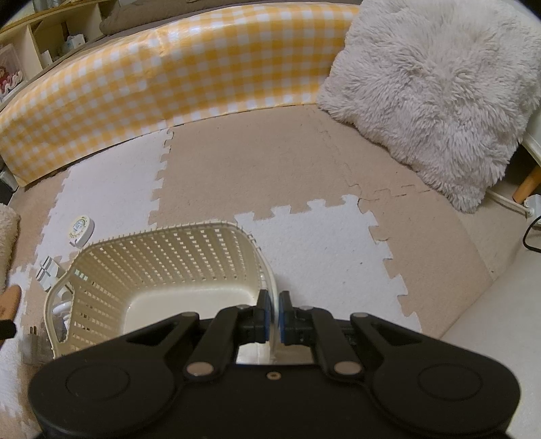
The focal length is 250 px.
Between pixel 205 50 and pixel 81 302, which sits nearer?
pixel 81 302

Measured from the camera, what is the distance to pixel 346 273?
265mm

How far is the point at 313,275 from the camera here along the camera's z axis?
0.267m

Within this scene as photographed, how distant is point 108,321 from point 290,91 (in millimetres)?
507

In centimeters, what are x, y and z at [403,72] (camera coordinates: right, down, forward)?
(17.7, -22.5, 26.4)

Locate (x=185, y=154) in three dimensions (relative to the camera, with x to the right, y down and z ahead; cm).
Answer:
(-16.0, -14.0, 40.6)

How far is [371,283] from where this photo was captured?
0.256 m

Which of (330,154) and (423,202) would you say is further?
(330,154)

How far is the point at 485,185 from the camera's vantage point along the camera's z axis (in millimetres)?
268

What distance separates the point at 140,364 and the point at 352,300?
9.03 inches

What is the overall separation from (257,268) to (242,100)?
399 millimetres

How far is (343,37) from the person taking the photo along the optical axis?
1.148 ft

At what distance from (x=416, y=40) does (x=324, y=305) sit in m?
0.368

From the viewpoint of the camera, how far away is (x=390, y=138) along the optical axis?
0.340 m

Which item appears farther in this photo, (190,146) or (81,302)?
(190,146)

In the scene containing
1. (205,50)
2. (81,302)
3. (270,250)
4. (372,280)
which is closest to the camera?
(81,302)

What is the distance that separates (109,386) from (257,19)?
1.568 feet

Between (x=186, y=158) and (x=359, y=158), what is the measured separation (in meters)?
0.289

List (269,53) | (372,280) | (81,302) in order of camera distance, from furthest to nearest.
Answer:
(269,53) > (372,280) > (81,302)

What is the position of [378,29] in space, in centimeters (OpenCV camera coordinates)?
(15.5, -31.3, 26.5)

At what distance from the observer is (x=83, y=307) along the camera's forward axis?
18.7 cm

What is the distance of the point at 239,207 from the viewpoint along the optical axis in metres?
0.327

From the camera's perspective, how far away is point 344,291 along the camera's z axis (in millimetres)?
253
